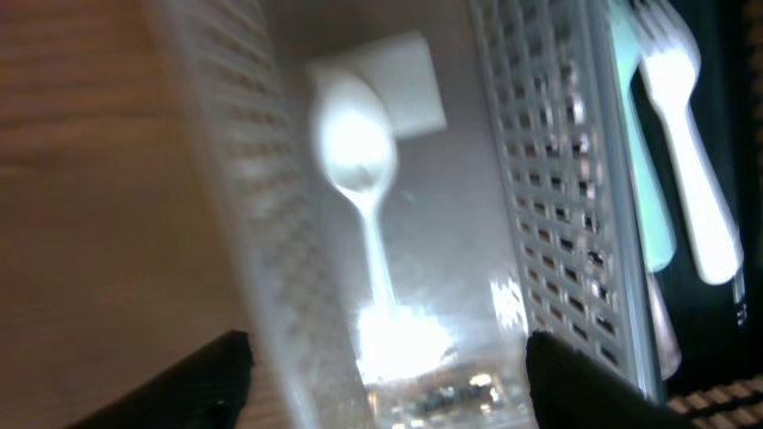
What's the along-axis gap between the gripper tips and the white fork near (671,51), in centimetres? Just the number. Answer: 13.9
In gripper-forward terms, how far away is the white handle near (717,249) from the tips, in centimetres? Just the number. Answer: 11.7
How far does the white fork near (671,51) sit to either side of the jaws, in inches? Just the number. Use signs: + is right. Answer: +5.7
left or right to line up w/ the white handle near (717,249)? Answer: right
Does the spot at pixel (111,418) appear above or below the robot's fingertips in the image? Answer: below
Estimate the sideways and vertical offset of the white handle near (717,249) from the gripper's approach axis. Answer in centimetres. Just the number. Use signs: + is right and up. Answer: (+19.0, -4.1)
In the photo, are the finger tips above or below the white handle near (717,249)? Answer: below
